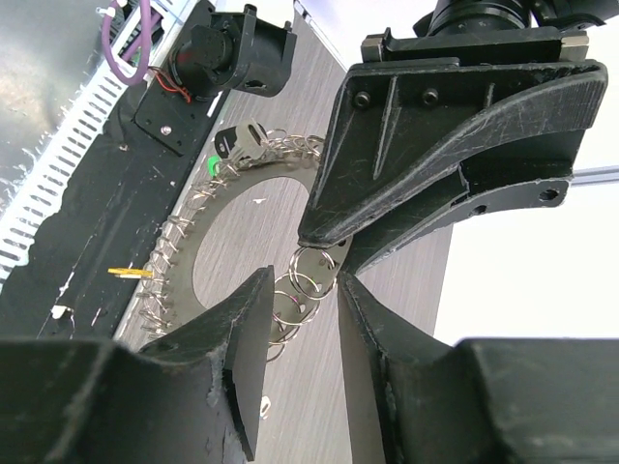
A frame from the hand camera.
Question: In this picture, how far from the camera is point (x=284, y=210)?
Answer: Somewhere near 22.4 in.

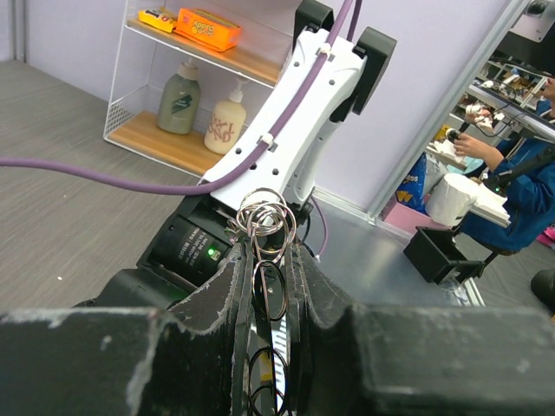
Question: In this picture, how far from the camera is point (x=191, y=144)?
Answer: Somewhere near 32.8 in.

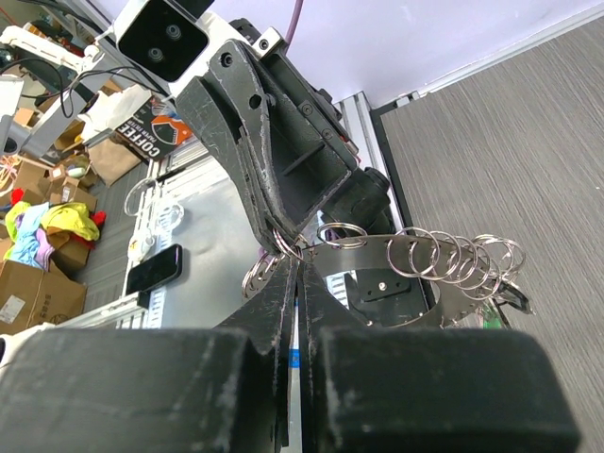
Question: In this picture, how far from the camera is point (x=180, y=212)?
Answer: Somewhere near 31.1 in.

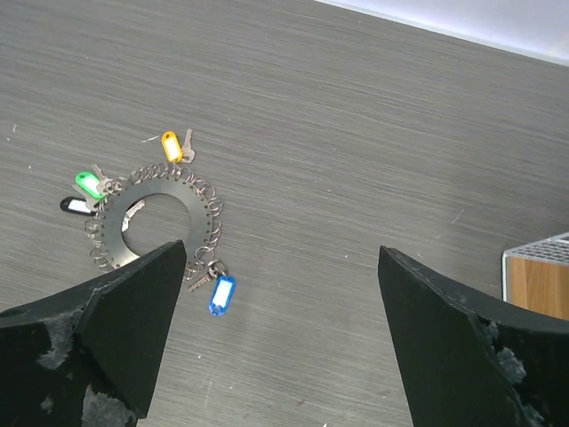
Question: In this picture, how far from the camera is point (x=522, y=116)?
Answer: Somewhere near 21.0 in.

